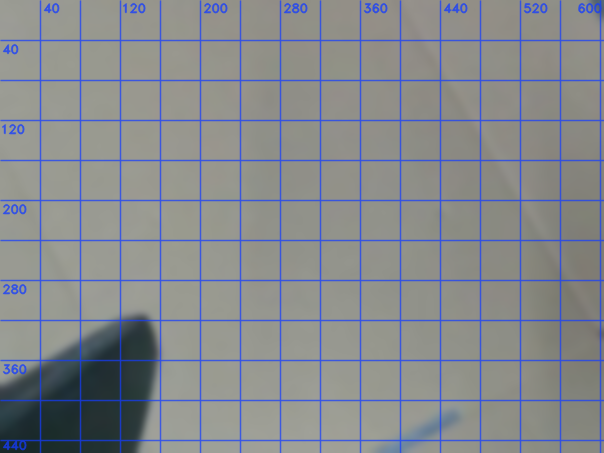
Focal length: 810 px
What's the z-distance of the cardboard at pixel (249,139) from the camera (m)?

0.332 m

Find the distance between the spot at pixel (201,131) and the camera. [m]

0.339 m

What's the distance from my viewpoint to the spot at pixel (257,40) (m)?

0.333 m

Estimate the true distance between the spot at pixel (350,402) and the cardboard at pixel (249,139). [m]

0.112 m

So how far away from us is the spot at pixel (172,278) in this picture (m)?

0.340 m

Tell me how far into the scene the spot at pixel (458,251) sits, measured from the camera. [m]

0.303 m

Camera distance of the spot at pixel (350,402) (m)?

0.314 m

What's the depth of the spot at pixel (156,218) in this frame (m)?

0.344 m

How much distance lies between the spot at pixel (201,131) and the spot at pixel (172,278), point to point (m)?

0.061 m

